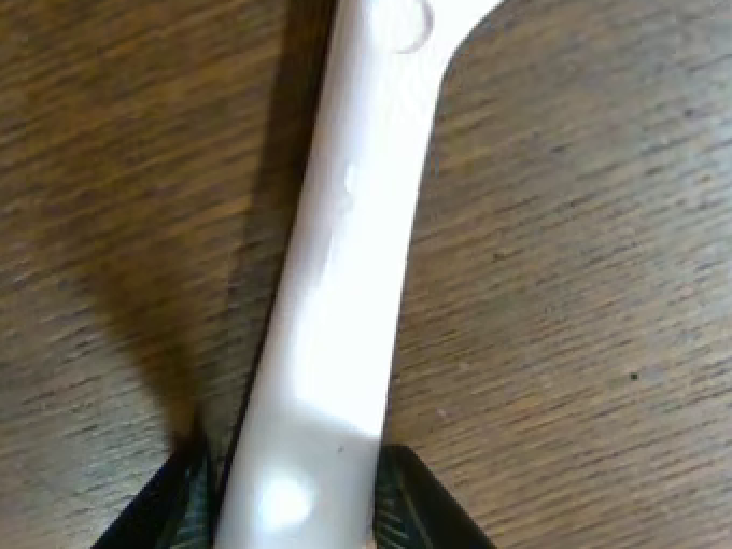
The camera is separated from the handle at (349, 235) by 3.2 in.
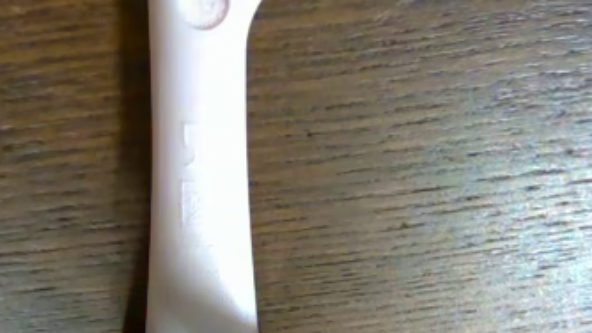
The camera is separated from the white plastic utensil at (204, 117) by 3.0 in.
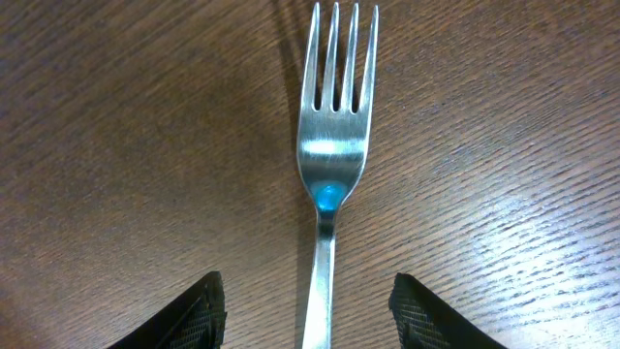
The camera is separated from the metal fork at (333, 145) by 4.5 in.
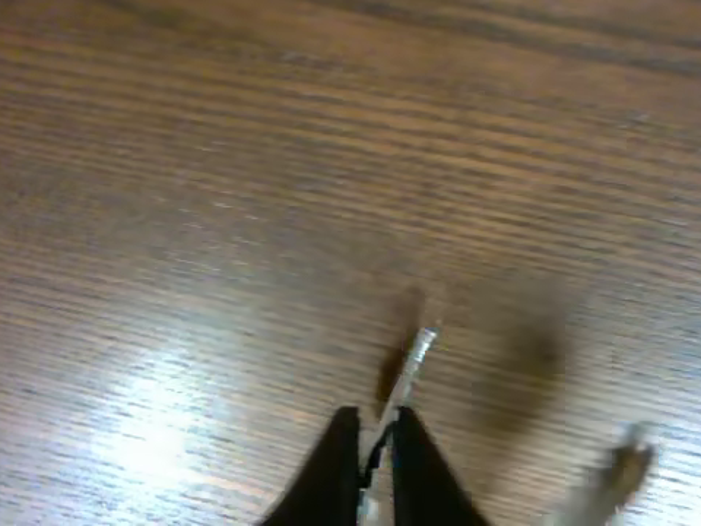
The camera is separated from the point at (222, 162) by 3.9 in.
